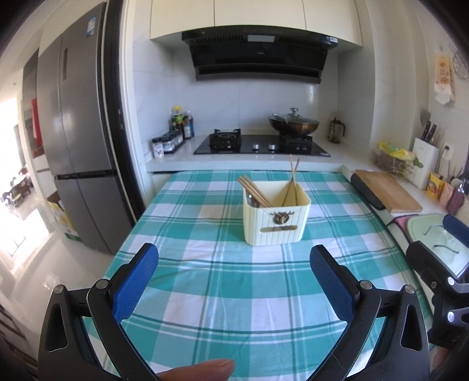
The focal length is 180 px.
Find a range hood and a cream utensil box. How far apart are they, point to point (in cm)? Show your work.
Range hood: pixel (236, 50), depth ≈ 86.2 cm
Cream utensil box: pixel (275, 225), depth ≈ 42.4 cm
Gap in the image plane ≈ 96.3 cm
Depth gap = 86.2 − 42.4 = 43.8 cm
Straight-line distance = √(gap in the image plane² + depth gap²) = √(96.3² + 43.8²) = 105.8 cm
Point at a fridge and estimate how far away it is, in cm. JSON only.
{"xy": [88, 121], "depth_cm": 68.7}
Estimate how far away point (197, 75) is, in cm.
102.4
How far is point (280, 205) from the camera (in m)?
0.510
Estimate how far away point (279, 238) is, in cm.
44.7
